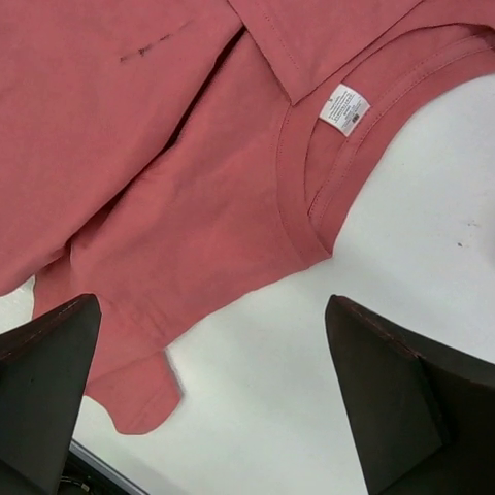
The salmon-pink t-shirt at (133, 152) is the target. Which way does the small white tag have to move in the image to reach it, right or left?
left

Would moving the gripper ahead by 10 centimeters carry its fingertips past the small white tag?
no

